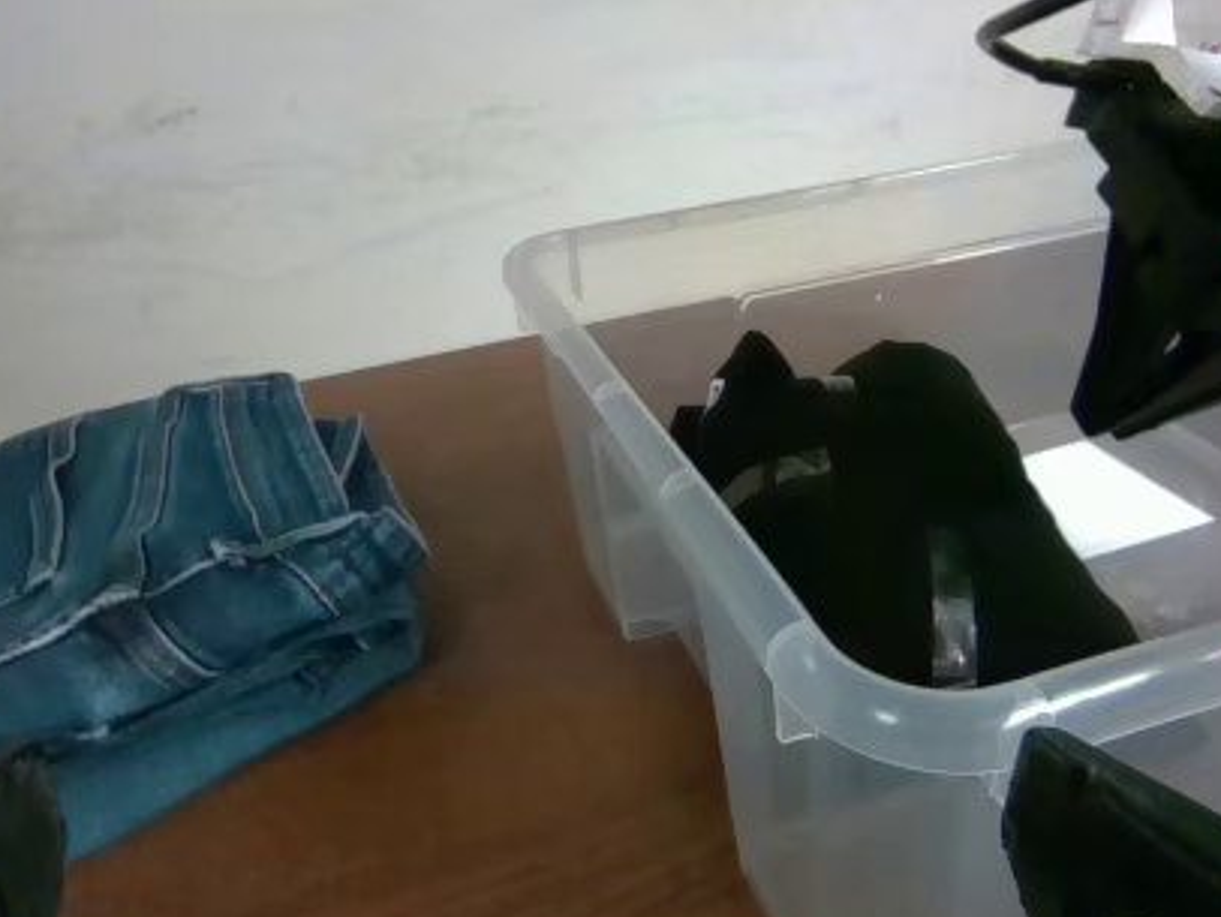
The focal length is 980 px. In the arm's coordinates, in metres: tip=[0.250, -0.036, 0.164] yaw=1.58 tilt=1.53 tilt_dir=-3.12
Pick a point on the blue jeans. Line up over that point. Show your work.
Blue jeans: pixel (127, 605)
Spot straight below the gripper: below the picture
Offset right in the picture ~ -0.143 m
Offset up in the picture ~ 0.179 m
Picture right, in the arm's axes = (cos(yaw), sin(yaw)) = (cos(1.58), sin(1.58)) = (-0.009, 1.000)
Picture up, in the arm's axes = (-sin(yaw), cos(yaw)) = (-1.000, -0.009)
Move = offset right * picture right + offset up * picture up = -0.143 * (-0.009, 1.000) + 0.179 * (-1.000, -0.009) = (-0.178, -0.145) m
Goal = tip + move = (0.250, -0.036) + (-0.178, -0.145) = (0.072, -0.181) m
Length of the move = sqrt((-0.178)**2 + (-0.145)**2) = 0.230 m
Lined up before the move (within 0.02 m)? 0.230 >= 0.02, so no
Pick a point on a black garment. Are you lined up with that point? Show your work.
Black garment: pixel (876, 452)
Spot straight below the gripper: below the picture
Offset right in the picture ~ 0.105 m
Offset up in the picture ~ 0.227 m
Picture right, in the arm's axes = (cos(yaw), sin(yaw)) = (cos(1.58), sin(1.58)) = (-0.009, 1.000)
Picture up, in the arm's axes = (-sin(yaw), cos(yaw)) = (-1.000, -0.009)
Move = offset right * picture right + offset up * picture up = 0.105 * (-0.009, 1.000) + 0.227 * (-1.000, -0.009) = (-0.228, 0.103) m
Goal = tip + move = (0.250, -0.036) + (-0.228, 0.103) = (0.022, 0.067) m
Length of the move = sqrt((-0.228)**2 + 0.103**2) = 0.250 m
Lined up (within 0.02 m)? 0.250 >= 0.02, so no
